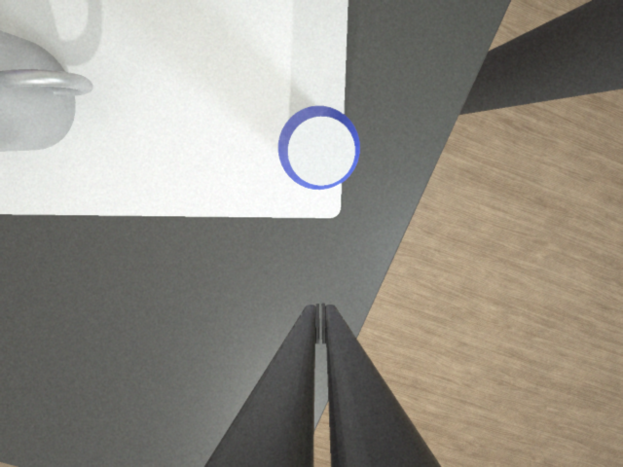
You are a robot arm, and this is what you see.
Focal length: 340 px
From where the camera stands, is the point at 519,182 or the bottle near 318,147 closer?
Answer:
The bottle near 318,147
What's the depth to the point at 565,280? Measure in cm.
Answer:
110.7 centimetres
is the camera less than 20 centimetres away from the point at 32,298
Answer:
No
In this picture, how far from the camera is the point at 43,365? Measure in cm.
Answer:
34.3 centimetres
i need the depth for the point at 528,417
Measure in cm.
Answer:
125.3 centimetres
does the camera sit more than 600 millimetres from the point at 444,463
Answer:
Yes
